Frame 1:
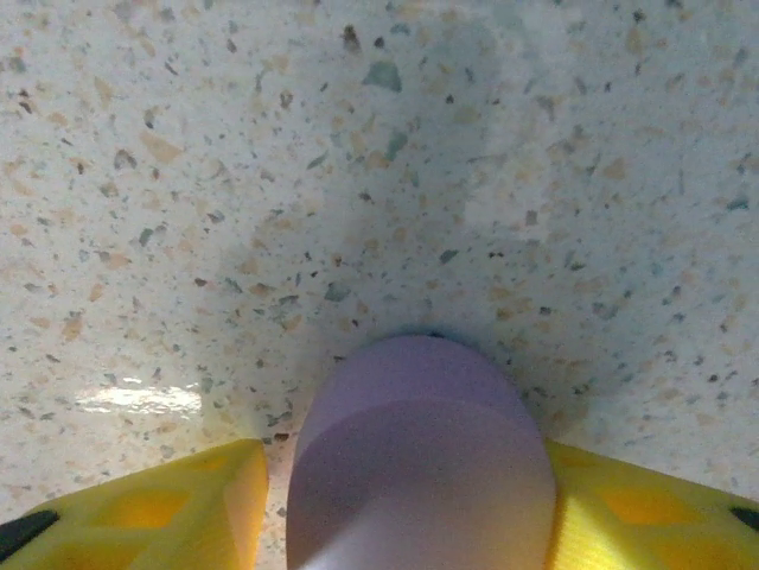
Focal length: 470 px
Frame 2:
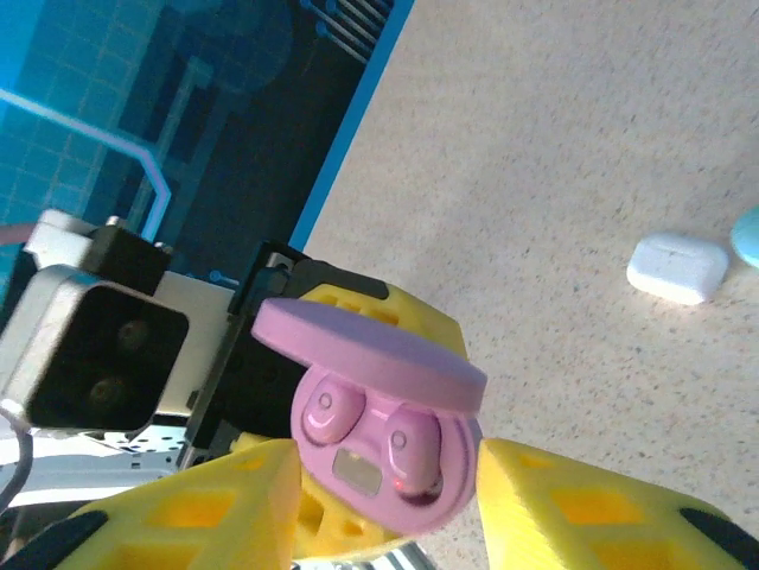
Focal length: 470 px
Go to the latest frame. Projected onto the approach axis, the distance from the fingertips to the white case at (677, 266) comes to 9.0 in.
